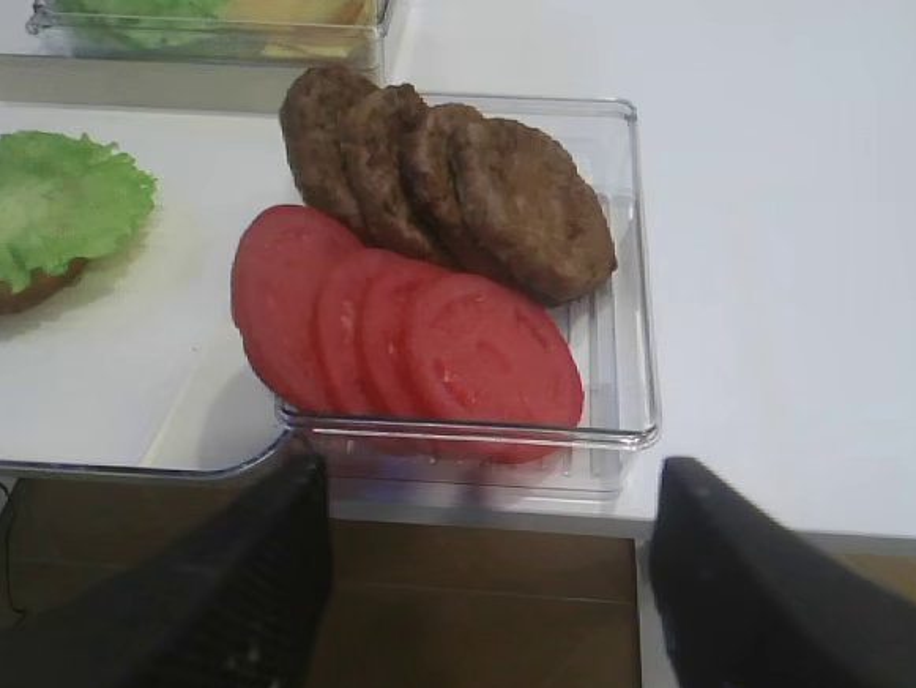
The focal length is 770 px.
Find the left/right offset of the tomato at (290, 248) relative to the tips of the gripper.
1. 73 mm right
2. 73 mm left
2
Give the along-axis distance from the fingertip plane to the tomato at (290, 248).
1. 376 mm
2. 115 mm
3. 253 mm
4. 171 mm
4
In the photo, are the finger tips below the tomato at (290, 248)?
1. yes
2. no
1
